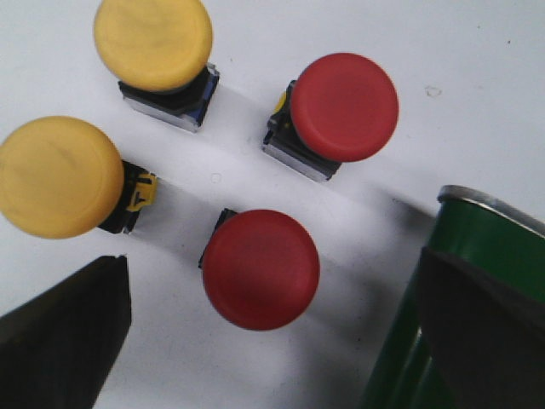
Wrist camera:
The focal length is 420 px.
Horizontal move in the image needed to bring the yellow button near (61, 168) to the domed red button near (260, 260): right.
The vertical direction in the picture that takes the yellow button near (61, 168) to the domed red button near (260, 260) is down.
